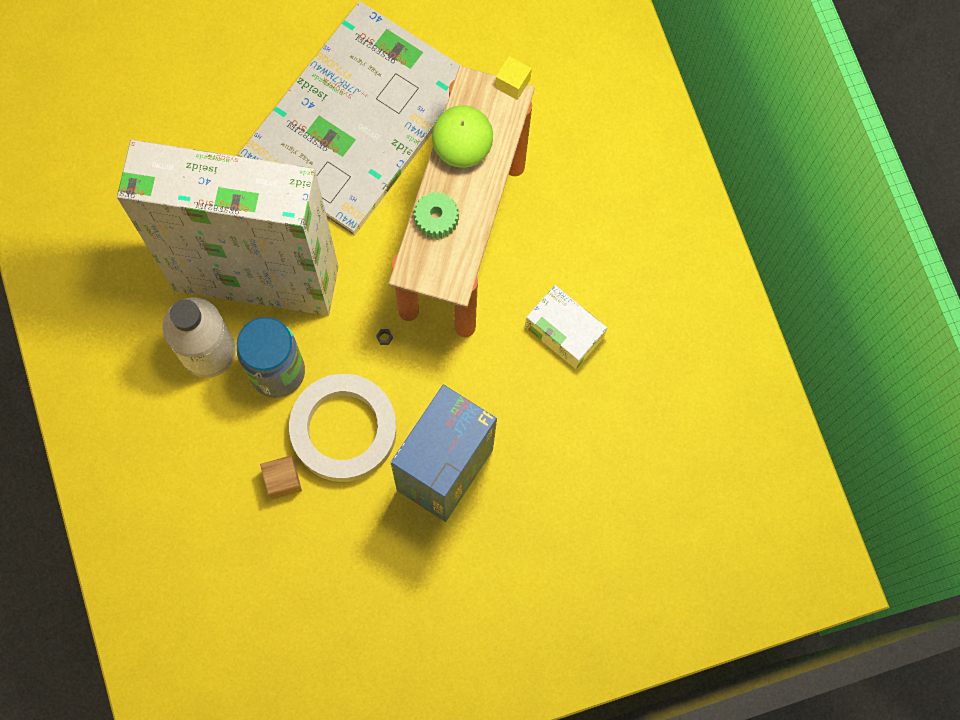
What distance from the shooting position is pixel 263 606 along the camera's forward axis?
1.529m

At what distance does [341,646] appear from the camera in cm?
152.0

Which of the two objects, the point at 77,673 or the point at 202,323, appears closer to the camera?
the point at 202,323

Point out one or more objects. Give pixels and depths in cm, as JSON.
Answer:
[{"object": "cube", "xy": [280, 477], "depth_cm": 153.0}, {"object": "bottle", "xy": [199, 337], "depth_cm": 148.4}]

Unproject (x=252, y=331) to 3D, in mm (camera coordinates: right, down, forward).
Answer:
(-233, -29, 1485)

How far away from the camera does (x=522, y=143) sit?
1570 mm

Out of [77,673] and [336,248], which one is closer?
[336,248]

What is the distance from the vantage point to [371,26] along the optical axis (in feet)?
5.528

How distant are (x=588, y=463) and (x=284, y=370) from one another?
1.131 ft

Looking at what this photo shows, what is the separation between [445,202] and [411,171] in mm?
218

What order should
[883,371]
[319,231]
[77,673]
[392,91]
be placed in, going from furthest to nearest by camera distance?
[77,673] > [392,91] > [883,371] > [319,231]

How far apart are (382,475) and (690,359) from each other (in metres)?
0.364

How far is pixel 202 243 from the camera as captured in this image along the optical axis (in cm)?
143.2

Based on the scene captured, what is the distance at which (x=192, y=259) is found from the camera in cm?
148.9

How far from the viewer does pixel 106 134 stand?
166.4cm

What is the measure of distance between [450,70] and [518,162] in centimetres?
14.7

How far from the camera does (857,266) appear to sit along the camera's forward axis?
60.67 inches

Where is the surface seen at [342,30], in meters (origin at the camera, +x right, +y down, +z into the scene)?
(-0.160, -0.383, 1.683)
